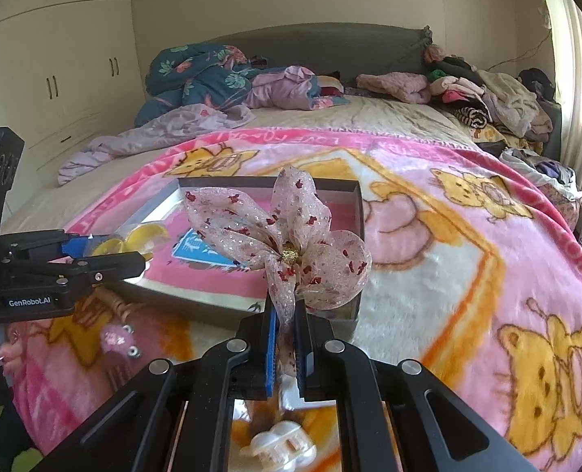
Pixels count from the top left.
camera depth of the spot at (273, 124): 866 mm
distance the spot at (92, 245) to the spot at (231, 352): 173 mm
the spot at (126, 138) ↔ the spot at (273, 124) distance: 648 mm
